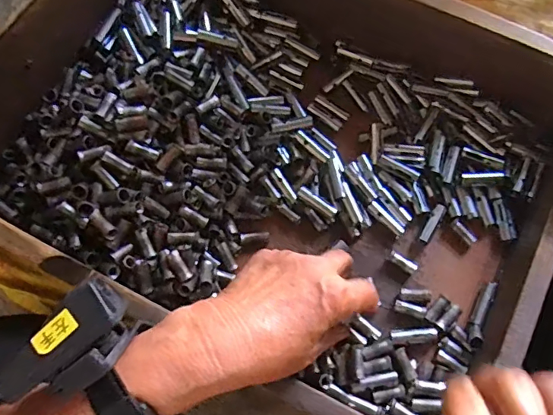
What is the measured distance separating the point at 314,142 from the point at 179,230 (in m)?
0.14

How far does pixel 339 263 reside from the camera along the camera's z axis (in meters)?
0.33

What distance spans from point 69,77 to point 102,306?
0.25 metres

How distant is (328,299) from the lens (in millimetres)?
293

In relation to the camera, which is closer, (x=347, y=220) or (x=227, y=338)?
(x=227, y=338)

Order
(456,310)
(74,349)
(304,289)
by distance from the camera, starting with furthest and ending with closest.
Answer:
1. (456,310)
2. (304,289)
3. (74,349)

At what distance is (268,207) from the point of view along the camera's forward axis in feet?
1.31

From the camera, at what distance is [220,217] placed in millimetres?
399

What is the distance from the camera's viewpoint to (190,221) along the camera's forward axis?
0.38 metres

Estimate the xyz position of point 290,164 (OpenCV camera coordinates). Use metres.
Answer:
(0.013, -0.038, 0.420)

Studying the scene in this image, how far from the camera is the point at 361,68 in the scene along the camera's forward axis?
17.76 inches

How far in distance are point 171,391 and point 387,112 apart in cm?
30.2

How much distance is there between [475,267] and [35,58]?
1.356 feet

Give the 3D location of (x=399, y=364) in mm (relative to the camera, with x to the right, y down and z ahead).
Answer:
(96, 122, 363)

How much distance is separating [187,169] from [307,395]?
197 mm

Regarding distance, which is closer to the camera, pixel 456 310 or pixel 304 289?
pixel 304 289

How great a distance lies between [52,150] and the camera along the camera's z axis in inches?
15.44

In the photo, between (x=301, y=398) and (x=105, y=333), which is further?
(x=301, y=398)

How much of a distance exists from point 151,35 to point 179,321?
265 millimetres

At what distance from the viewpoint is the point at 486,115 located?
419mm

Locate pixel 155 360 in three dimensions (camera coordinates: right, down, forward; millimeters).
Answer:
(-68, 86, 271)

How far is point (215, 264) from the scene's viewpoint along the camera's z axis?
39.0 centimetres

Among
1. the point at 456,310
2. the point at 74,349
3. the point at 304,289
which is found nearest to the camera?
the point at 74,349
